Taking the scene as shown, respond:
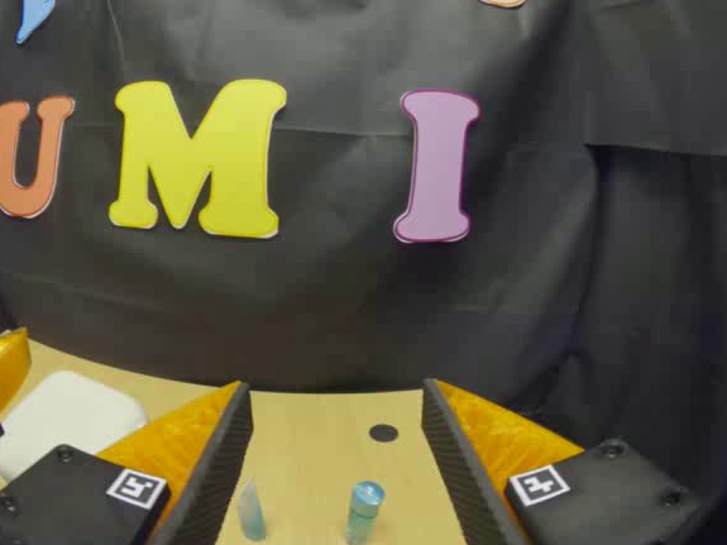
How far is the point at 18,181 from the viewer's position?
26.52 inches

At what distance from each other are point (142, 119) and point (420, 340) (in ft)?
2.551

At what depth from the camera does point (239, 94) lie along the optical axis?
2.245ft

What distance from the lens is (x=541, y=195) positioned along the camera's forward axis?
2.917ft

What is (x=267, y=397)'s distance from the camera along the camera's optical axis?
0.829 m

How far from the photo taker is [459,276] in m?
0.878

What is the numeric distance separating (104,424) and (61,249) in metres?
0.445

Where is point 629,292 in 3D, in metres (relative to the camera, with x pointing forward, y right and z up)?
(0.888, 0.665, -0.070)

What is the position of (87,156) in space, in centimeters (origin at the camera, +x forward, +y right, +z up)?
(68.6, -56.2, 26.3)

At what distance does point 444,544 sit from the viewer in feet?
1.533

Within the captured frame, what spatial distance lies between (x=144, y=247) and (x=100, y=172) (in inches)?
8.04

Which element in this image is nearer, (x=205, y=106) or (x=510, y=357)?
(x=205, y=106)

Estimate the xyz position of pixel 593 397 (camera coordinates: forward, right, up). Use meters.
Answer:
(0.973, 0.636, -0.398)

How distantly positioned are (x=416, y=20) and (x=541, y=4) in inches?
14.43

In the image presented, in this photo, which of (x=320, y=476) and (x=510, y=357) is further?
(x=510, y=357)

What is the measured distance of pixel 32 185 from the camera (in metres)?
0.682

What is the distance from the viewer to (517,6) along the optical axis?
0.756 m

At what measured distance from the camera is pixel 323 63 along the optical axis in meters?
0.698

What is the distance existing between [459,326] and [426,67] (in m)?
0.631

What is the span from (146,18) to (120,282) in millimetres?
640

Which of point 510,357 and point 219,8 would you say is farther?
point 510,357
